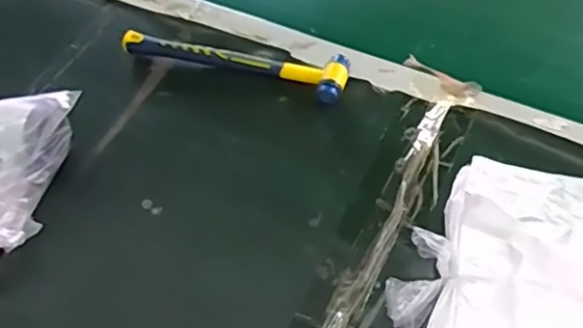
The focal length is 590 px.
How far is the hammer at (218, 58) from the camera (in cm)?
64.0
